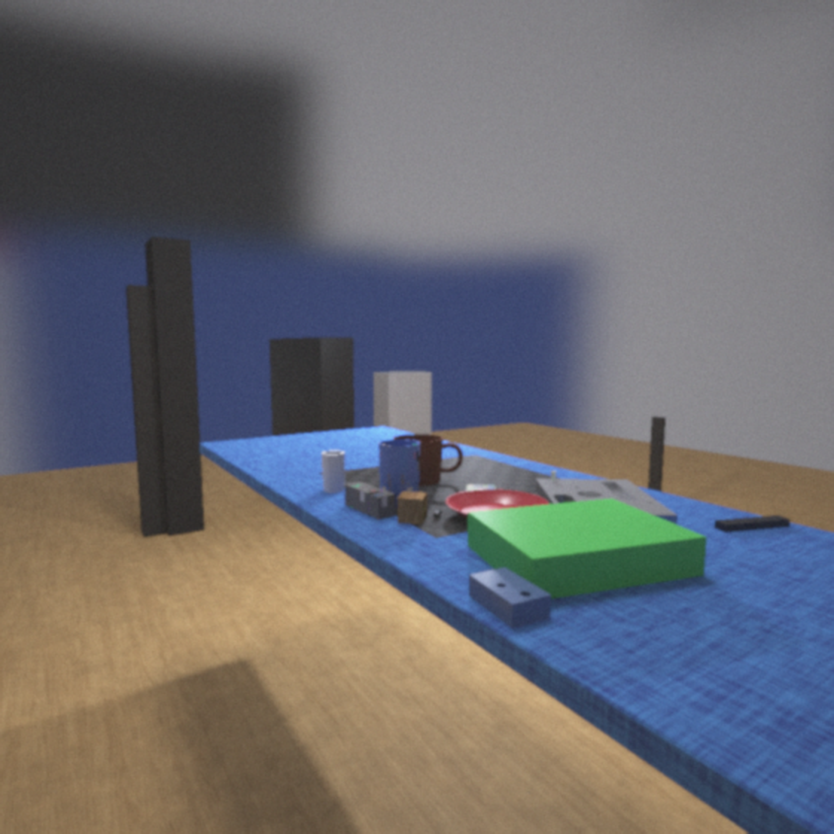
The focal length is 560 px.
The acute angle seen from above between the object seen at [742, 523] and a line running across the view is 13 deg.
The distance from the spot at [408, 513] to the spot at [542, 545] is 0.269 m.
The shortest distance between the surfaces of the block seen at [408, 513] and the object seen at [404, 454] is 0.035 m.
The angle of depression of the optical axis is 7 deg.
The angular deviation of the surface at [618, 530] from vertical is 90 deg.
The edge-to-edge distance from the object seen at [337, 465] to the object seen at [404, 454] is 0.098 m.
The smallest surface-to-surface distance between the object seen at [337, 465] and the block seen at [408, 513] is 0.184 m.
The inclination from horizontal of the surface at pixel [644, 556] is 90 deg.
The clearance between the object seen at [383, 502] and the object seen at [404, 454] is 0.014 m.
